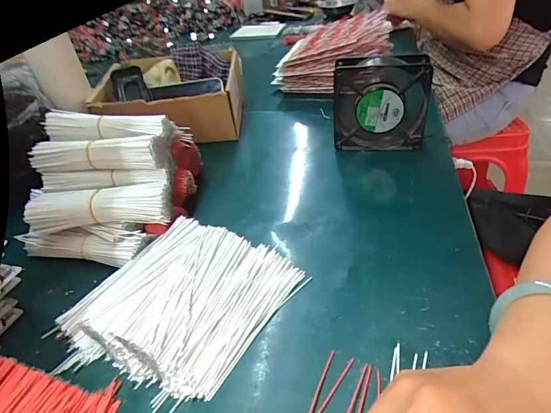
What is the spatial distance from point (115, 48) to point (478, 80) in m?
0.973

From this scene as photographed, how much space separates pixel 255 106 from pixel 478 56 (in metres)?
0.583

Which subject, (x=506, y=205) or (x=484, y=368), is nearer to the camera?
(x=484, y=368)

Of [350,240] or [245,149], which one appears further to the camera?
[245,149]

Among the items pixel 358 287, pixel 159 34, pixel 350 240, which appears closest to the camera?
pixel 358 287

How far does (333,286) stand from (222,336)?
4.35 inches

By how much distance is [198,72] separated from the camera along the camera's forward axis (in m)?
0.659

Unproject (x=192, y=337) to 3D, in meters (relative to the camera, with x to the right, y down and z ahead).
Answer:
(-0.068, 0.108, 0.312)

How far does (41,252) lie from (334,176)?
0.365 meters

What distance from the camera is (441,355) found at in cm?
29.1

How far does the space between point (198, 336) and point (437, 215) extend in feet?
0.919

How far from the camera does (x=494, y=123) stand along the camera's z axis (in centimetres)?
96.5

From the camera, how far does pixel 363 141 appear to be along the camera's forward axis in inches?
21.16

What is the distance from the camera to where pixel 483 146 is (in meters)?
1.036

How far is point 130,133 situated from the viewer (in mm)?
433

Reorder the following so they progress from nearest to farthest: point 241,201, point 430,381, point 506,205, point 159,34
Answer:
1. point 430,381
2. point 241,201
3. point 506,205
4. point 159,34

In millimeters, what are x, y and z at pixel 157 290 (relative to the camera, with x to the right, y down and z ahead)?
(-107, 76, 345)

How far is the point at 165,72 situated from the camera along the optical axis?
655 millimetres

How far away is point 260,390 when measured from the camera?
284 millimetres

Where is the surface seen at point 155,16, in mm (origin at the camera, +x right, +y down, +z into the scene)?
(-403, -637, 1276)

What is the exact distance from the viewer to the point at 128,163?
0.415m

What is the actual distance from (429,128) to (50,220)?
46.6cm

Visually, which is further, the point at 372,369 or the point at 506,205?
the point at 506,205
